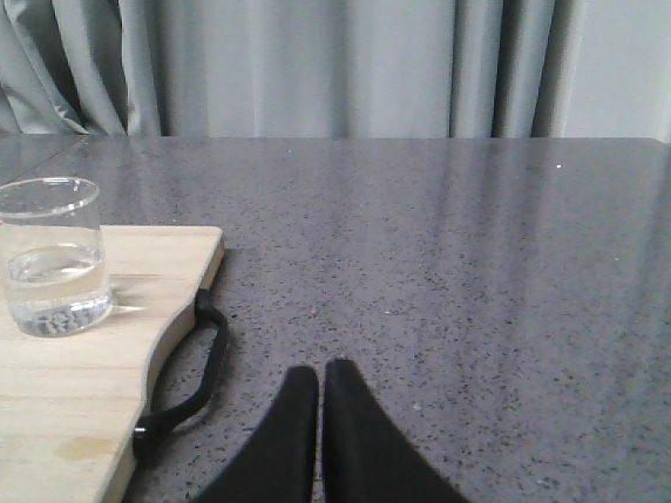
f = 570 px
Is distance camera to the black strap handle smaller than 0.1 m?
no

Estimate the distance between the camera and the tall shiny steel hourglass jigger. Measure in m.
not in the image

